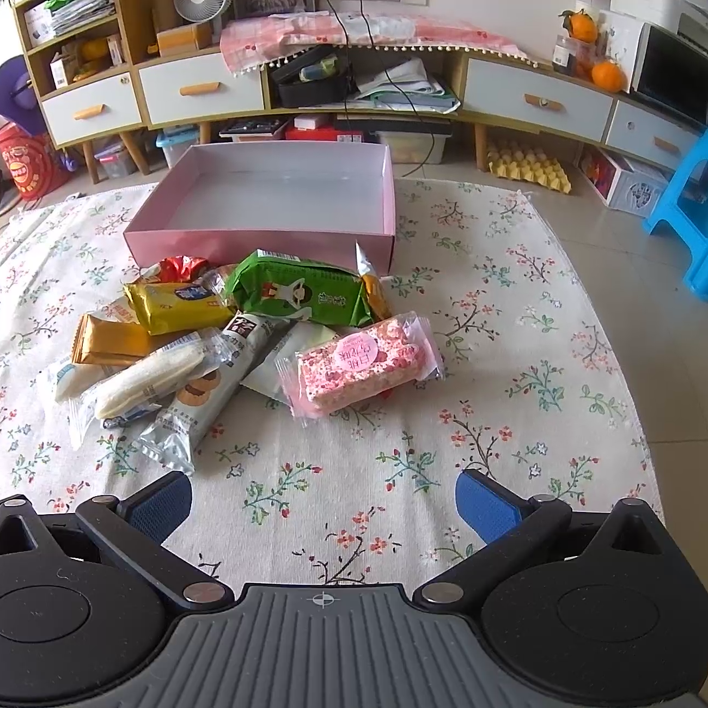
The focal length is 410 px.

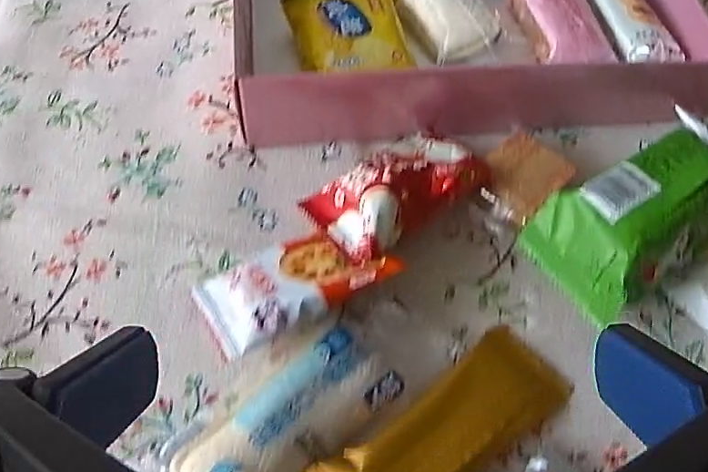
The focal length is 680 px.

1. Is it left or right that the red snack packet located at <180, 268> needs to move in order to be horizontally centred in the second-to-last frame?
right
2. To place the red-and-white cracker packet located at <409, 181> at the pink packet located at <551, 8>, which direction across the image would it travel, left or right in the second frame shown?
right
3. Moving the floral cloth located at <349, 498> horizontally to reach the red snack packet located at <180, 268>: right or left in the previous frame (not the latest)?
left
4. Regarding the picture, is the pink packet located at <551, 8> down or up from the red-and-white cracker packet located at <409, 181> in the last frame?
up
